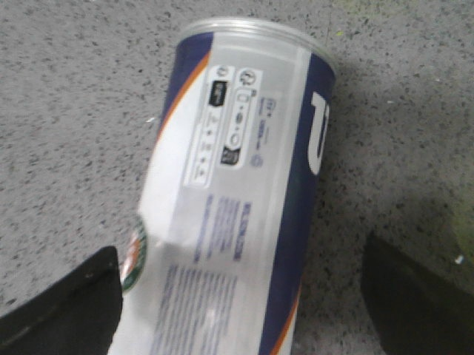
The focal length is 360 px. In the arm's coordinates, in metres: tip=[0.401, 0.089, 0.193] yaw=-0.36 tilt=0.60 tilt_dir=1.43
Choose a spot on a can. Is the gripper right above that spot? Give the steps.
Can: at (212, 270)
Going straight down, the gripper lands at: (248, 267)
Error right in the picture ≈ -0.013 m
Error up in the picture ≈ 0.000 m
Picture right, in the arm's axes = (cos(yaw), sin(yaw)) = (cos(-0.36), sin(-0.36)) = (0.936, -0.352)
Picture up, in the arm's axes = (-sin(yaw), cos(yaw)) = (0.352, 0.936)
Move = error right * picture right + error up * picture up = -0.013 * (0.936, -0.352) + 0.000 * (0.352, 0.936) = (-0.012, 0.005) m
Target = tip + move = (0.401, 0.089) + (-0.012, 0.005) = (0.389, 0.094) m
Length of the move = sqrt((-0.012)^2 + 0.005^2) = 0.013 m
Lined up (within 0.02 m)? 0.013 < 0.02, so yes
